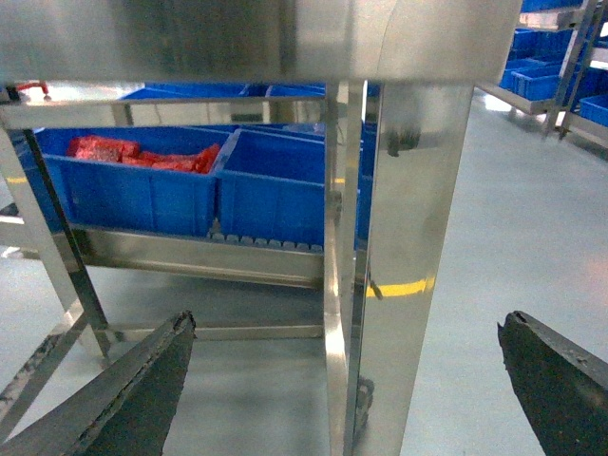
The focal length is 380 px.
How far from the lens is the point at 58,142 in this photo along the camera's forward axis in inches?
39.59

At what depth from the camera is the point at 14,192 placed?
695 millimetres

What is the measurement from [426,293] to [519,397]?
107 millimetres

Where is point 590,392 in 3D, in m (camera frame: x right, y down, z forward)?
(0.052, 0.029, 0.070)

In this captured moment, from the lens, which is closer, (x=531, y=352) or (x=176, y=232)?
(x=531, y=352)

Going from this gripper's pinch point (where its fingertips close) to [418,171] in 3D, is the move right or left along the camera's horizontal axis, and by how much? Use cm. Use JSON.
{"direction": "right", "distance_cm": 3.8}

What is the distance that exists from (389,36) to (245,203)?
799mm

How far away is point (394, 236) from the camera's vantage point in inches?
7.17

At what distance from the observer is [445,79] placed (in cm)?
14.1

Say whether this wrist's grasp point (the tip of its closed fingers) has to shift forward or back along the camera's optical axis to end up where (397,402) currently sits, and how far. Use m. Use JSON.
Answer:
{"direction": "forward", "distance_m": 0.142}

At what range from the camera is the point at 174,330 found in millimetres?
91

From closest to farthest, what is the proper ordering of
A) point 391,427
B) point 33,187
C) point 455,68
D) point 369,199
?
point 455,68
point 369,199
point 391,427
point 33,187

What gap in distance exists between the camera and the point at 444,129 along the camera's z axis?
15.9 cm

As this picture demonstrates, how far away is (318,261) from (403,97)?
79.3 centimetres

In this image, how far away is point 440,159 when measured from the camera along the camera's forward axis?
0.539ft

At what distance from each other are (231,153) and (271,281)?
1.126 feet

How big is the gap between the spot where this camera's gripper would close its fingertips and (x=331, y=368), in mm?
654

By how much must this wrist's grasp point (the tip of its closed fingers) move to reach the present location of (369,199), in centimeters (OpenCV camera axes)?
(1.7, -4.0, 7.1)

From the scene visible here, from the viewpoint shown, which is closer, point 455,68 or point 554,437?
point 554,437

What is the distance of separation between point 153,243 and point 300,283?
0.368m

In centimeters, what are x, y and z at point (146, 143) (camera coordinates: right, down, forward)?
(-49.6, -27.8, 114.2)

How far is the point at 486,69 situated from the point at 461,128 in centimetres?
2.7

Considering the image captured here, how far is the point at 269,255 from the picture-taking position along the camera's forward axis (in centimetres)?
92.5

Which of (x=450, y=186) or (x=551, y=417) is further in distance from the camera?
(x=450, y=186)

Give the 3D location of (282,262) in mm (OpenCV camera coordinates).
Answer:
(-70, 66, 939)

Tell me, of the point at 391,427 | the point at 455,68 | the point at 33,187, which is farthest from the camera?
the point at 33,187

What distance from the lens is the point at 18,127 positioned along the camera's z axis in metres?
0.633
